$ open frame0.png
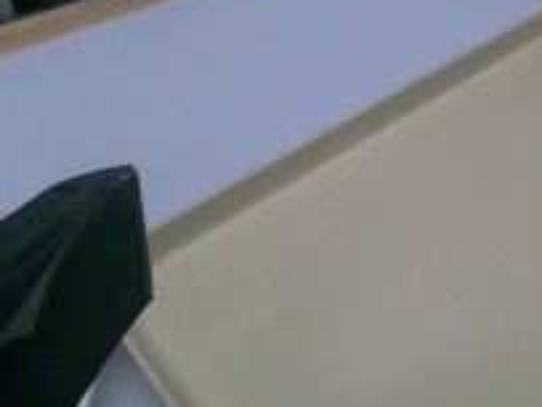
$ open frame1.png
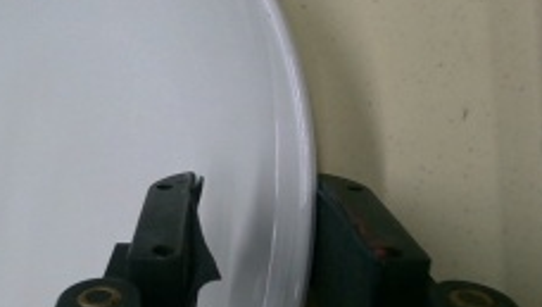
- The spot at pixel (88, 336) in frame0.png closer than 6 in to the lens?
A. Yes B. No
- A.
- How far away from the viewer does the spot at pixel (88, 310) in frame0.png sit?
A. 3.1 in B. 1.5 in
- A.
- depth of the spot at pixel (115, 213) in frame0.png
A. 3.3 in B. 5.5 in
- A.
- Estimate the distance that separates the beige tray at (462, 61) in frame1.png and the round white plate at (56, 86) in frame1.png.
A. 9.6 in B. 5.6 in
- B.
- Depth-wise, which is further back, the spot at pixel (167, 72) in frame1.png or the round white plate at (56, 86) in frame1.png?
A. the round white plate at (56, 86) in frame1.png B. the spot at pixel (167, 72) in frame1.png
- A.
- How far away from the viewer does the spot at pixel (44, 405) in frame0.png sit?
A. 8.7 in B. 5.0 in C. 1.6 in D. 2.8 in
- D.
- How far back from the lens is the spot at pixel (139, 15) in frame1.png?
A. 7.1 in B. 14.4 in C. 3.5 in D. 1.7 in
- A.
